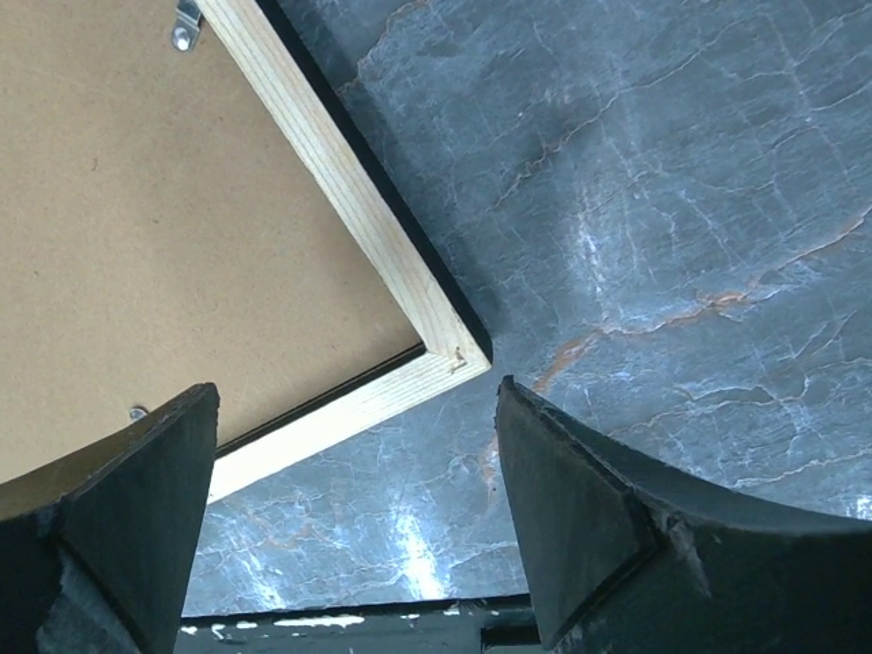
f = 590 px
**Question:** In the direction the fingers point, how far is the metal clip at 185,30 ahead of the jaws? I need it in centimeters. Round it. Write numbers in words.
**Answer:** Ten centimetres

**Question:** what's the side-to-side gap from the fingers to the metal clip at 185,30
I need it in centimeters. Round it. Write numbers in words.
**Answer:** Left five centimetres

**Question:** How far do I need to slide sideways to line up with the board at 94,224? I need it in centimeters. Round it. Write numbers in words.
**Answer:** Left ten centimetres

